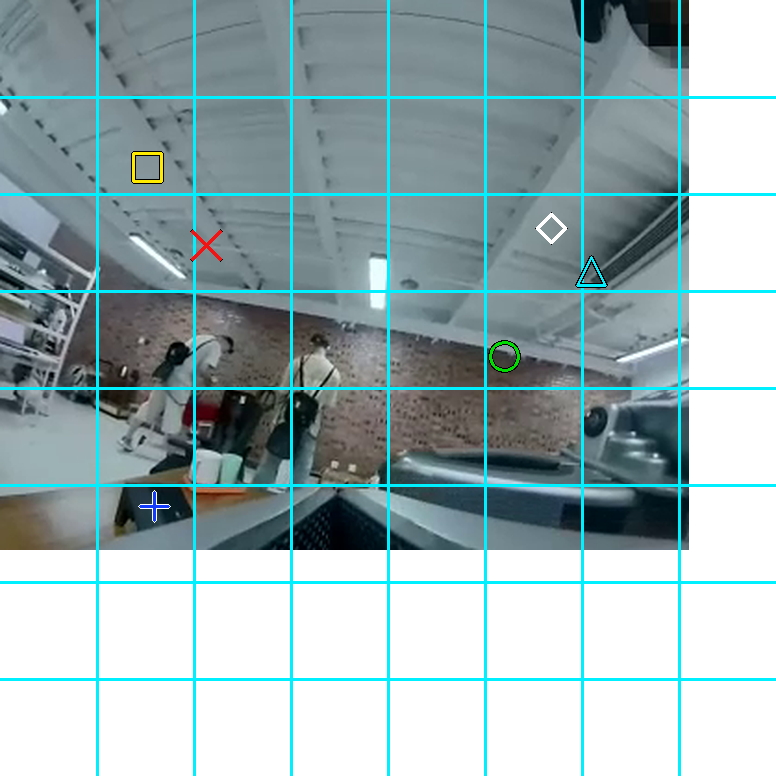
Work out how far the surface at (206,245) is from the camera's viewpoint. 3.70 m.
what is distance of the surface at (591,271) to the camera 2.33 m.
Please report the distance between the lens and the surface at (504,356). 3.55 m.
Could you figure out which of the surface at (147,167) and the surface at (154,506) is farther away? The surface at (147,167).
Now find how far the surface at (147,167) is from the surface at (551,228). 3.77 m.
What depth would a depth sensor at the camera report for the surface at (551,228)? 2.12 m.
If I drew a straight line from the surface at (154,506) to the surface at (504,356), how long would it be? 4.24 m.
